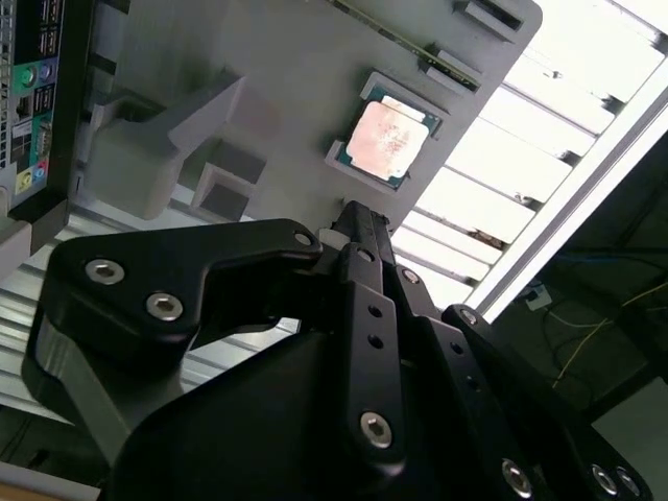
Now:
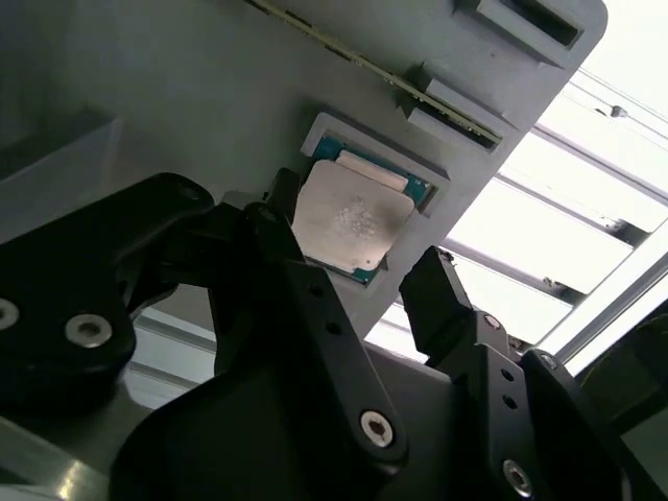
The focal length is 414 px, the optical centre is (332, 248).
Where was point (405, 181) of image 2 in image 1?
[423, 115]
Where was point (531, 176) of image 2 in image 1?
[503, 117]
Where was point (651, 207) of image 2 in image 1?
[582, 139]
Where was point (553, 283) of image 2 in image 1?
[521, 199]
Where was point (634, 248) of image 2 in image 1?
[572, 168]
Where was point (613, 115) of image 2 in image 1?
[554, 77]
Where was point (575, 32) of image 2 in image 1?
[519, 22]
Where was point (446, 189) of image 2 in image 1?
[448, 121]
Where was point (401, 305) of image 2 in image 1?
[420, 213]
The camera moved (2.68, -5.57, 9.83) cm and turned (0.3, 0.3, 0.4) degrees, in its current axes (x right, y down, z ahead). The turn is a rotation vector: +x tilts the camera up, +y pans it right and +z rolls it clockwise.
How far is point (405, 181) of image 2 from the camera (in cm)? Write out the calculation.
Same point in image 1: (423, 115)
Lens distortion: small
Corrected for the turn = (423, 115) rotated by (-0.3, -0.3, -0.4) degrees = (420, 117)
Disparity in y = 117 - 181 = -64 px
Pixels from centre = 117 - 248 = -131 px
Depth = (focal length * move down - pixels from centre * move ahead) / disparity = (414 * (-5.57) - (-131) * 9.83) / (-64) = (-2305.98 - (-1287.73)) / (-64) = -1018.25 / (-64) = 15.9 cm
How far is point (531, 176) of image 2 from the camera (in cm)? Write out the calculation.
Same point in image 1: (503, 117)
Lens distortion: small
Corrected for the turn = (503, 117) rotated by (-0.3, -0.3, -0.4) degrees = (499, 118)
Disparity in y = 118 - 176 = -58 px
Pixels from centre = 118 - 248 = -130 px
Depth = (focal length * move down - pixels from centre * move ahead) / disparity = (414 * (-5.57) - (-130) * 9.83) / (-58) = (-2305.98 - (-1277.9)) / (-58) = -1028.08 / (-58) = 17.7 cm
